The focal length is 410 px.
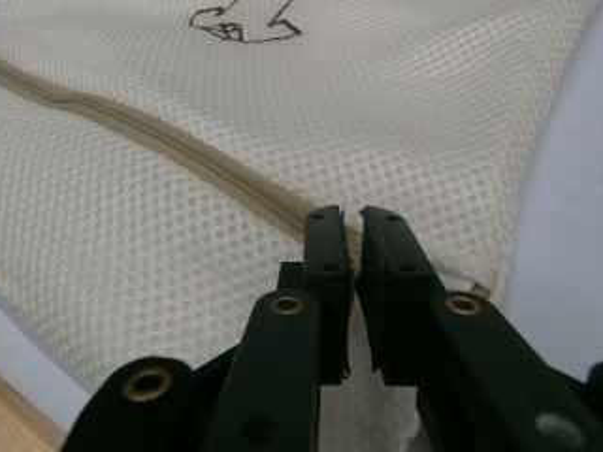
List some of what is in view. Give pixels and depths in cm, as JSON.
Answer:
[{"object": "zipper", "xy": [151, 142], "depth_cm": 14.1}]

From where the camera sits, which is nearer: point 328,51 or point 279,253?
point 279,253

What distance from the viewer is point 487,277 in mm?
97

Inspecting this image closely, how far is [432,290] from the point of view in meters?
0.07

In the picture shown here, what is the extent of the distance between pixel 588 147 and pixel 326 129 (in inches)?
3.85

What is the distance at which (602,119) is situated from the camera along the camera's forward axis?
152mm

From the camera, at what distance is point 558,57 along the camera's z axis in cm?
16.5

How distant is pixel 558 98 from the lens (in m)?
0.16

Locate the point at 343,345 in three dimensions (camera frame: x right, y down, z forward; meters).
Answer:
(0.008, 0.024, 0.081)

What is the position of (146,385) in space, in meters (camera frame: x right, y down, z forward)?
(-0.023, 0.023, 0.060)

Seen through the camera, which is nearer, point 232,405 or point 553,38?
point 232,405

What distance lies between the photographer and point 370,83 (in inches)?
6.59

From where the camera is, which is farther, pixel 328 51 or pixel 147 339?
pixel 328 51

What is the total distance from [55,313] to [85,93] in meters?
0.10

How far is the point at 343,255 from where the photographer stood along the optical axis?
0.271ft

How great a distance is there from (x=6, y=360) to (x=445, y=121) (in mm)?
160

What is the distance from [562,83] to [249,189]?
5.47 inches

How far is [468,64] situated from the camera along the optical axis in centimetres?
16.4
